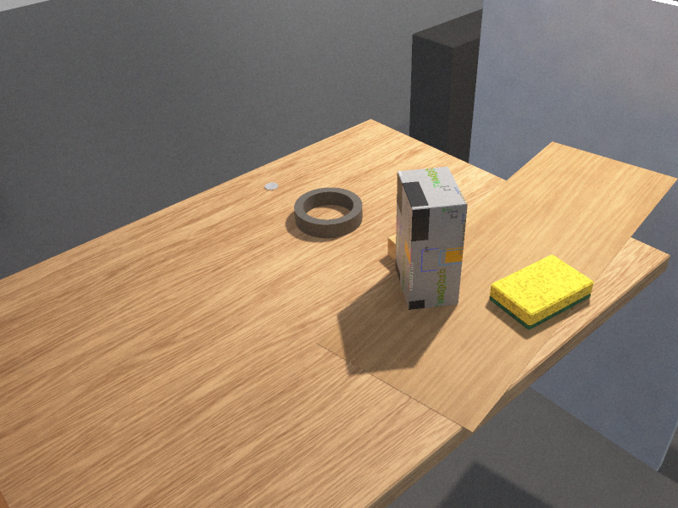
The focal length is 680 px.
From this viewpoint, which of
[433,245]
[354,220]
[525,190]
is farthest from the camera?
[525,190]

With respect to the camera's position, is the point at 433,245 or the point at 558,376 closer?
the point at 433,245

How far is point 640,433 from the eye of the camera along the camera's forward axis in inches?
61.31

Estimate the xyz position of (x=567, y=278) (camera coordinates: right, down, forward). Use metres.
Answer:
(0.288, 0.031, 0.854)

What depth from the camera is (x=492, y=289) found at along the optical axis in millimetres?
852

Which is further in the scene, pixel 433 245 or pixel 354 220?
pixel 354 220

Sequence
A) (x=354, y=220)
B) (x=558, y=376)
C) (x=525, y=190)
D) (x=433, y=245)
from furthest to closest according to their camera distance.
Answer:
(x=558, y=376) > (x=525, y=190) > (x=354, y=220) > (x=433, y=245)

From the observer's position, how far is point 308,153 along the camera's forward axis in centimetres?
119.4

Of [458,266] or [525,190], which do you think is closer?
[458,266]

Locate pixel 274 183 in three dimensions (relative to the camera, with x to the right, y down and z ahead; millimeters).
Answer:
(-106, -116, 1113)

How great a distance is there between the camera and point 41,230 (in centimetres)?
244.8

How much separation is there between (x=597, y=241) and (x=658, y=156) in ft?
1.269

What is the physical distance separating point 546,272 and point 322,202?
1.185 feet

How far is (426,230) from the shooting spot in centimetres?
78.5

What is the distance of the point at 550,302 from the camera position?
82.0 centimetres

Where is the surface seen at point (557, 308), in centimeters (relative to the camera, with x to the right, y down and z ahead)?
(26.7, 6.7, 83.0)

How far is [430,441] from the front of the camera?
696 millimetres

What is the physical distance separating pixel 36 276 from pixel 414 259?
0.526 m

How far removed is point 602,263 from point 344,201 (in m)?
0.383

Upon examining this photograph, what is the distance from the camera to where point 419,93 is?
84.56 inches

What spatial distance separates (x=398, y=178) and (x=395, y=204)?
0.739 ft

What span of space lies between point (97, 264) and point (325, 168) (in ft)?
1.332

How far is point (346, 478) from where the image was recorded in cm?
66.4
